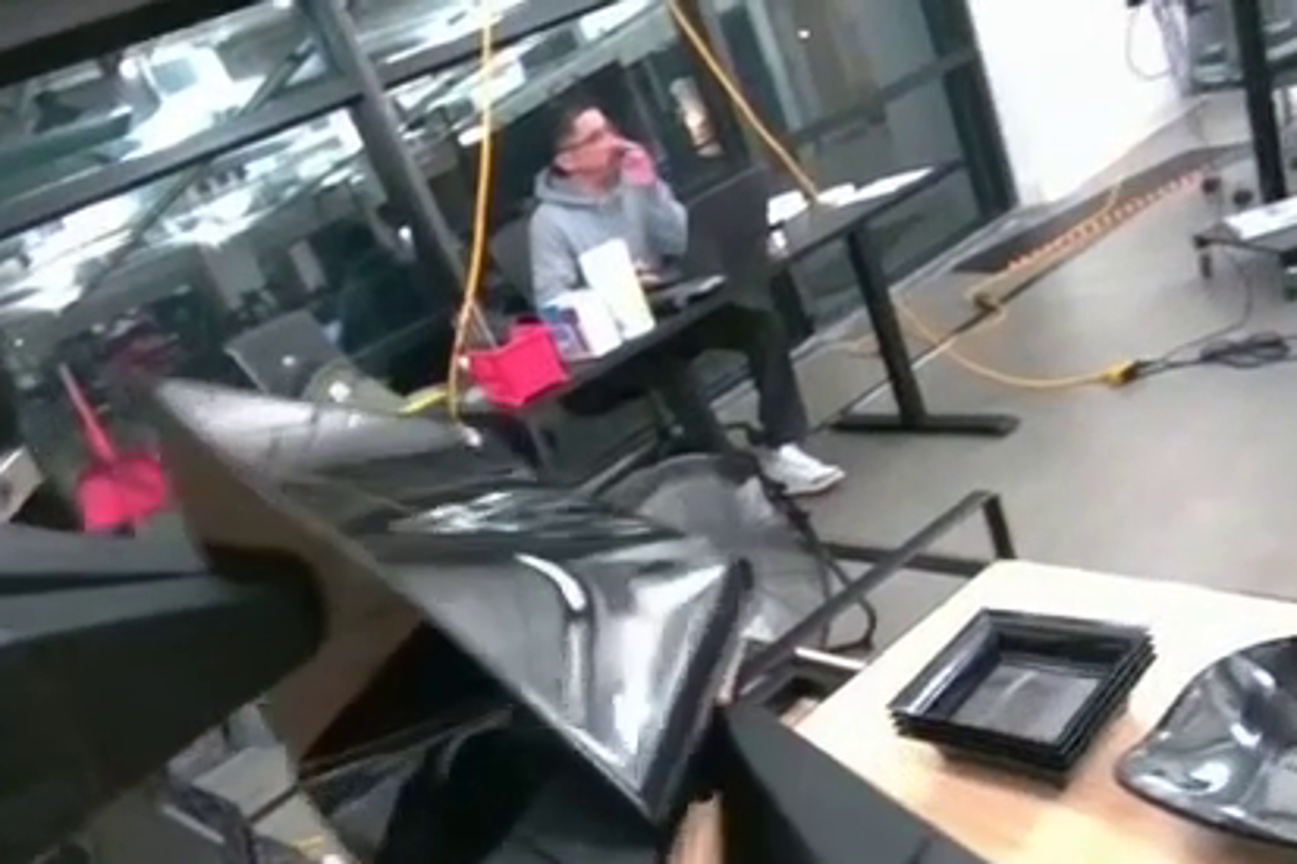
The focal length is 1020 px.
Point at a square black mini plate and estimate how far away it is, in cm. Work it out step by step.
Position in the image: (1015, 695)
Edge pixels: (930, 663), (1115, 711)
Apparent span = sqrt((1115 - 930)**2 + (711 - 663)**2) = 191 px
Actual span ~ 6.5 cm
Distance from the camera = focal length * actual span / apparent span = 1020 * 6.5 / 191 = 34.7 cm
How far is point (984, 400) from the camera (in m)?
3.223
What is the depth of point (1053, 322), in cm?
356.7
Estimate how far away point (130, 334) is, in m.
3.531
